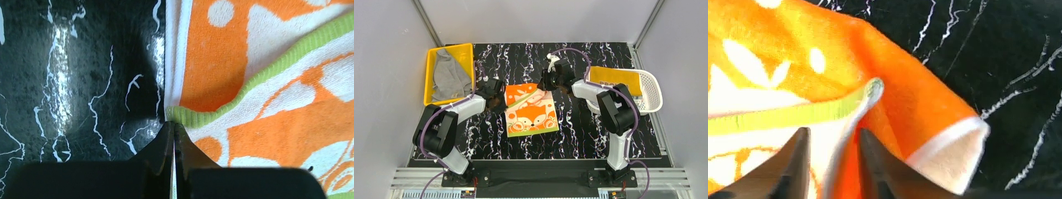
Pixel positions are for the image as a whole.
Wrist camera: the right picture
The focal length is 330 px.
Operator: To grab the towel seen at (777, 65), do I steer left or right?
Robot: Left.
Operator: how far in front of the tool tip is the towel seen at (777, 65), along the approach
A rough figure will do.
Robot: 7 cm.
